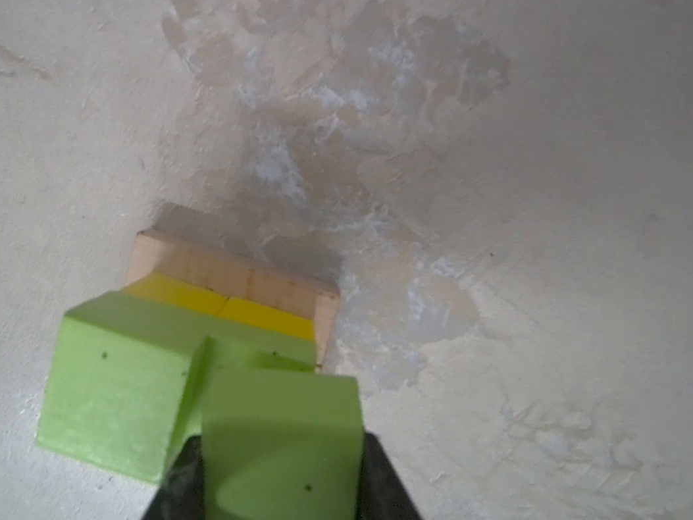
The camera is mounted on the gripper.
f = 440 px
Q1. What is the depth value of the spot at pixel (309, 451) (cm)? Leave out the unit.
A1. 8.9

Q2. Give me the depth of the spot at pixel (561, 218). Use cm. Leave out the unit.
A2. 17.5

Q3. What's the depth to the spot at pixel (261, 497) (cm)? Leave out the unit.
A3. 9.0

